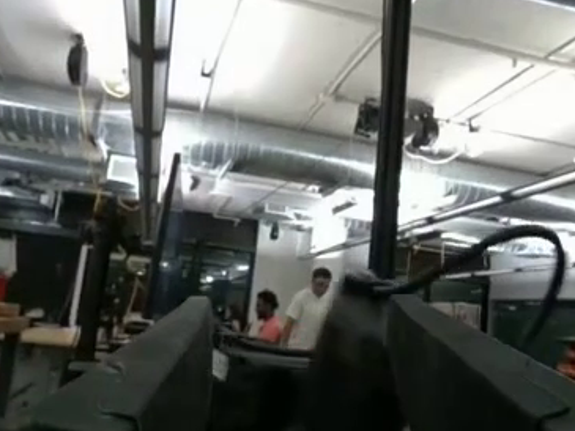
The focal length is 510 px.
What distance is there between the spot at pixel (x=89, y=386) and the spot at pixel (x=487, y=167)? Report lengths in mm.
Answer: roughly 5494 mm
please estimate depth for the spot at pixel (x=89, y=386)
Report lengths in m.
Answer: roughly 0.064 m
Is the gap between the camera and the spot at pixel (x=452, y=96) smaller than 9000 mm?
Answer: yes
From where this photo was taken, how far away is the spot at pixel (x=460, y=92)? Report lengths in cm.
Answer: roughly 405.6 cm
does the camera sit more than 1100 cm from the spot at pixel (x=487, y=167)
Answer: no
